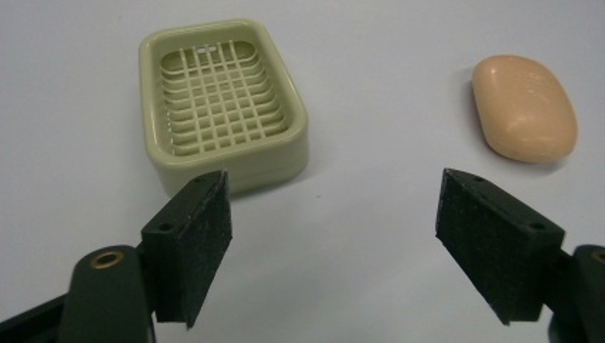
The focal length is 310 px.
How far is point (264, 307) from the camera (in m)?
0.14
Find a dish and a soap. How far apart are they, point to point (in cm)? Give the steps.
Dish: at (220, 103), depth: about 19.0 cm
Soap: at (524, 107), depth: about 18.7 cm
Difference across the image: about 18.6 cm
Depth difference = 19.0 - 18.7 = 0.3 cm
Total distance = sqrt(difference across the image^2 + depth difference^2) = sqrt(18.6^2 + 0.3^2) = 18.6 cm
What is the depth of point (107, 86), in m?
0.22
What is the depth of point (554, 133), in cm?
18.0
